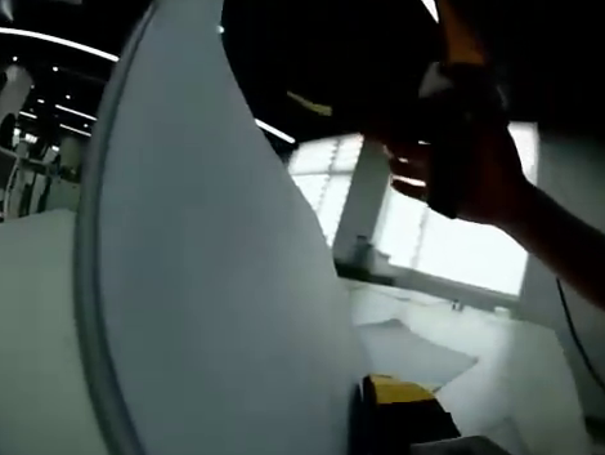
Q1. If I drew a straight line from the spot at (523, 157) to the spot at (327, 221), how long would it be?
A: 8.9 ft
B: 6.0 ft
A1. A

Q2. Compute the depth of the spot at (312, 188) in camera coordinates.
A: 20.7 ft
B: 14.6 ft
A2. B

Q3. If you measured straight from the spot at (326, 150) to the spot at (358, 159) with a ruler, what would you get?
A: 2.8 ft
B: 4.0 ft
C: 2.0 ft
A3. A

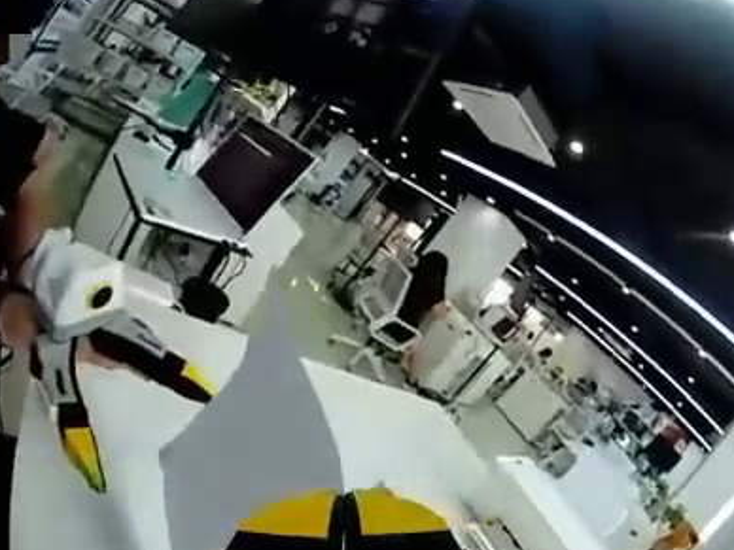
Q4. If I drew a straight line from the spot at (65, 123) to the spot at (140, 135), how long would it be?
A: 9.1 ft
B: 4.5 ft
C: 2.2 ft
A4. A

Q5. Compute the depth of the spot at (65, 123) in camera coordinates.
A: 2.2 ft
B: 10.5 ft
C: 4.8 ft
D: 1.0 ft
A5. B

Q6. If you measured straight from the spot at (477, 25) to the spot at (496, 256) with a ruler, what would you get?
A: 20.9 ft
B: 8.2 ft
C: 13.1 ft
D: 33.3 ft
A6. C

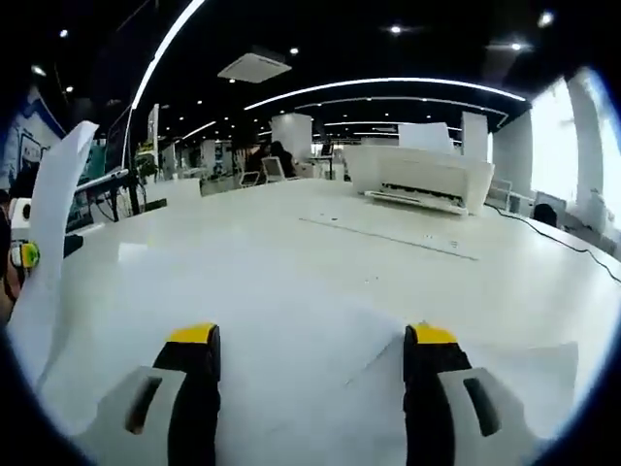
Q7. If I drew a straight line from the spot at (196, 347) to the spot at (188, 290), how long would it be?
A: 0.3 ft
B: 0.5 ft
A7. A

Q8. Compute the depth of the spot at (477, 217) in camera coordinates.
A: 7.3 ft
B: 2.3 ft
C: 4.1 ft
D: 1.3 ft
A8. D

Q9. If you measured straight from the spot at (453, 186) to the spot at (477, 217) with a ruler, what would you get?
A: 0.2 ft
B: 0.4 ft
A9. B

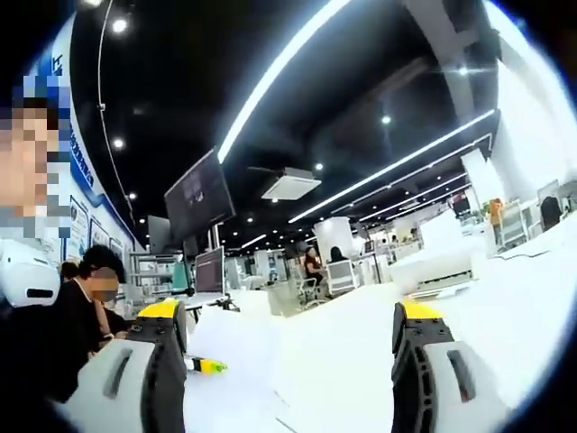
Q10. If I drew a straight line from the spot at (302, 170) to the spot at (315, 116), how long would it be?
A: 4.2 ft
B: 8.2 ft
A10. A

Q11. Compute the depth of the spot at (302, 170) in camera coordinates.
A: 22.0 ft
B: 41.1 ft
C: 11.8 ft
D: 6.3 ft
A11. C

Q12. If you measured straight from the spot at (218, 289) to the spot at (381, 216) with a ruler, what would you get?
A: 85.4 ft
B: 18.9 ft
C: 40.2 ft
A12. B

